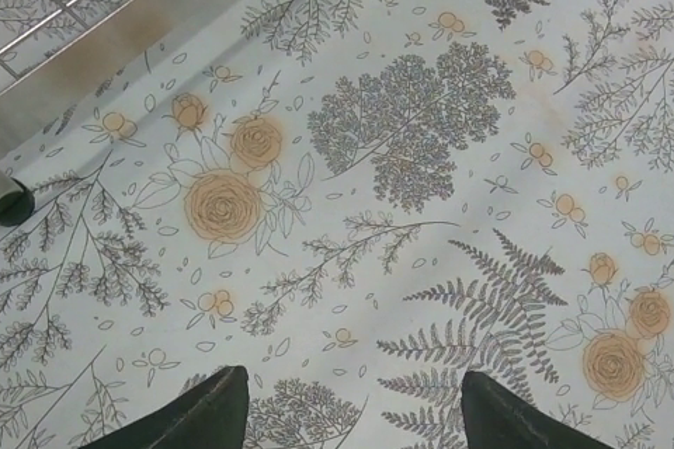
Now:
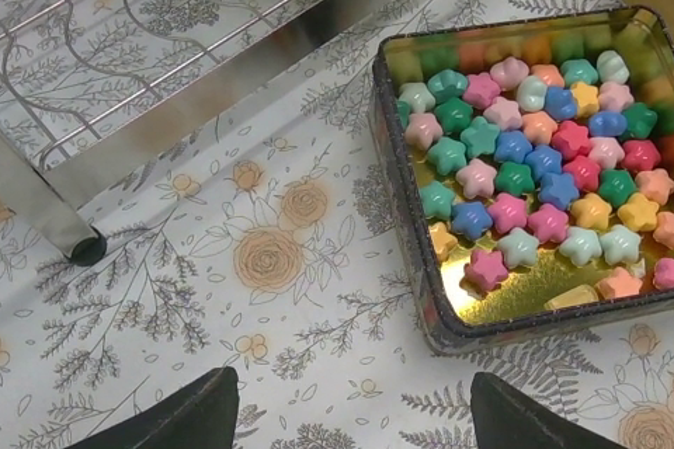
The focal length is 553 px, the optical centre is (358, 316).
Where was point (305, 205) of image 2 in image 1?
[258, 144]
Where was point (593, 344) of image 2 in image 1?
[557, 276]
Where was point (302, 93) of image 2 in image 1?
[241, 12]
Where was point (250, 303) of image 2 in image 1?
[209, 257]
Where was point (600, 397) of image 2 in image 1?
[565, 328]
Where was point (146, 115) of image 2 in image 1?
[73, 48]
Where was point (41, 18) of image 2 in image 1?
out of view
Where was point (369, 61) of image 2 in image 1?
out of view
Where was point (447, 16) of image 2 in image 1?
out of view
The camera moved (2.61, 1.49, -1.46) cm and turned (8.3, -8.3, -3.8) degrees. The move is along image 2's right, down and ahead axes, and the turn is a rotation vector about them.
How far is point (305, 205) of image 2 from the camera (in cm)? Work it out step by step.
In image 1: (258, 144)
Lens distortion: small
Corrected for the turn = (258, 144) rotated by (-8.3, 8.3, 3.8) degrees = (350, 227)
Shift in x = 350 - 305 = 45 px
Pixels from centre = 350 - 358 = -8 px
Depth = (focal length × move right - pixels from centre × move ahead) / shift = (553 × 2.61 - (-8) × (-1.46)) / 45 = (1443.33 - 11.68) / 45 = 1431.65 / 45 = 31.8 cm
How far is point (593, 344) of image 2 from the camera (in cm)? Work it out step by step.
In image 1: (557, 276)
Lens distortion: small
Corrected for the turn = (557, 276) rotated by (-8.3, 8.3, 3.8) degrees = (653, 373)
Shift in x = 653 - 593 = 60 px
Pixels from centre = 653 - 358 = 295 px
Depth = (focal length × move right - pixels from centre × move ahead) / shift = (553 × 2.61 - 295 × (-1.46)) / 60 = (1443.33 - (-430.7)) / 60 = 1874.03 / 60 = 31.2 cm
